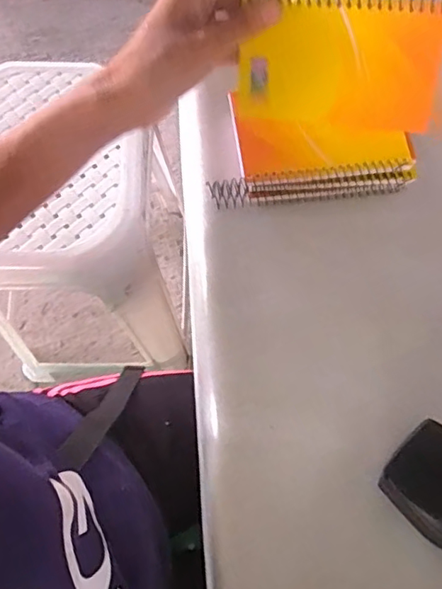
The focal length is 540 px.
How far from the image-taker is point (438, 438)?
1.186ft

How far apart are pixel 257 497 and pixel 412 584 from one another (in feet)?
0.36

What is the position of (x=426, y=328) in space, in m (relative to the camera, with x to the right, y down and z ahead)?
(0.154, 0.026, 0.406)

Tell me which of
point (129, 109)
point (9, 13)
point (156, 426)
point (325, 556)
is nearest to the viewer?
point (129, 109)

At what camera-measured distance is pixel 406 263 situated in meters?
0.43

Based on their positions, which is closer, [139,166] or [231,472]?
[231,472]

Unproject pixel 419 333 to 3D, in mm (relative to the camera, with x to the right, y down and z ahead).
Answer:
(149, 29, 405)

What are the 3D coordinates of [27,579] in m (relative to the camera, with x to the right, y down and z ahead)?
(-0.086, 0.126, 0.245)

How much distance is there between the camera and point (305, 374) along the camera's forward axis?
39.8 centimetres

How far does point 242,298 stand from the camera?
1.364 ft

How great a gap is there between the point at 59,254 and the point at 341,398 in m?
0.43

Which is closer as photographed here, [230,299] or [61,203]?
[230,299]

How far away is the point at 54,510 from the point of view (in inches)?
10.99

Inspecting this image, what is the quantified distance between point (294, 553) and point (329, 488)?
47 millimetres

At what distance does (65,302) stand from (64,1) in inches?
33.02

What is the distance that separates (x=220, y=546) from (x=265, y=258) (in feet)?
0.68

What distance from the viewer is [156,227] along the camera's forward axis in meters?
1.26

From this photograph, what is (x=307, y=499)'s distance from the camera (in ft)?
1.22

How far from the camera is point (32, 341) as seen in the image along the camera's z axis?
1184mm

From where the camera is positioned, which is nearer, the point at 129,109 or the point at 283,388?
the point at 129,109

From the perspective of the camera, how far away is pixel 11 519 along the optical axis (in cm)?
24.5

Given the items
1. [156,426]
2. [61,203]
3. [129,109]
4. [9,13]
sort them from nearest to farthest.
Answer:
[129,109] < [156,426] < [61,203] < [9,13]

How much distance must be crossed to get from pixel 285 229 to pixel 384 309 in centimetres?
9.9
